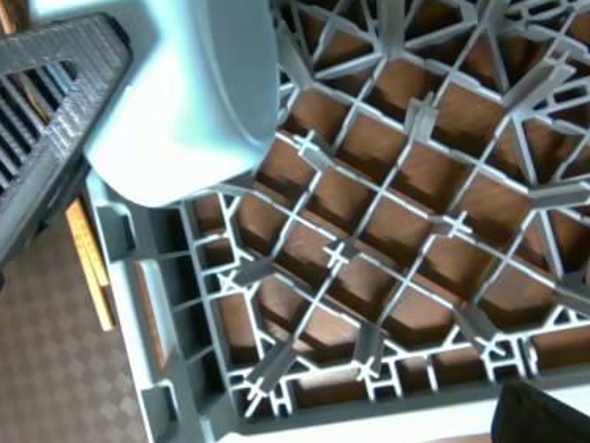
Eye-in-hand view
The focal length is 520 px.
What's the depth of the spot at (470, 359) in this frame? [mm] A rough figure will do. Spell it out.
Three hundred six millimetres.

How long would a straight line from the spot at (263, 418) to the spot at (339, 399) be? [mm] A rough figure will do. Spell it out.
Fifty millimetres.

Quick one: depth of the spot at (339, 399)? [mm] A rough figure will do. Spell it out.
Three hundred twenty-four millimetres.

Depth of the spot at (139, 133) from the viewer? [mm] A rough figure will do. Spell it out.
One hundred fifty-five millimetres.

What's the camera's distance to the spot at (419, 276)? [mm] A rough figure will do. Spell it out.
Three hundred seventeen millimetres.

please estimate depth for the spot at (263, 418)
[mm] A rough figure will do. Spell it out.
Three hundred twenty-three millimetres.

